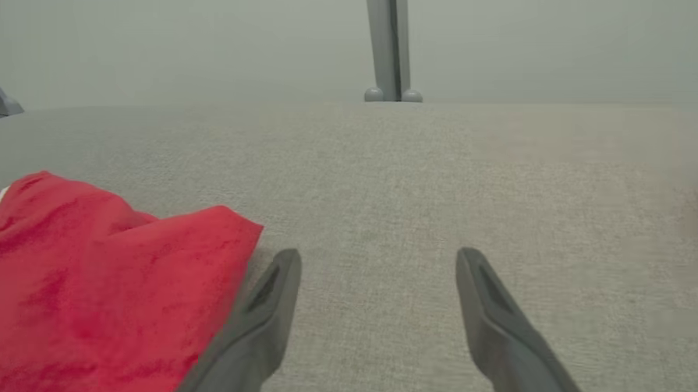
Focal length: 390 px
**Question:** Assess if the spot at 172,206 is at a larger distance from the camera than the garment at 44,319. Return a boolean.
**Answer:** true

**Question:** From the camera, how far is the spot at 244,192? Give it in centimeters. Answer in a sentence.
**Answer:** The camera is separated from the spot at 244,192 by 29.9 centimeters.

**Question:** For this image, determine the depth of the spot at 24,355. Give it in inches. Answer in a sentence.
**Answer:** Relative to the camera, the spot at 24,355 sits at a depth of 6.8 inches.

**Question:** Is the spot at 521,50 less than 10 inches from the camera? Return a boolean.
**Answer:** false

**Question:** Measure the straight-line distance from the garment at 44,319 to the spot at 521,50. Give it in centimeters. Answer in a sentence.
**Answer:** The 3D distance between the garment at 44,319 and the spot at 521,50 comes to 67.9 centimeters.

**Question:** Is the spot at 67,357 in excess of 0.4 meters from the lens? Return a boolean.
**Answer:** false

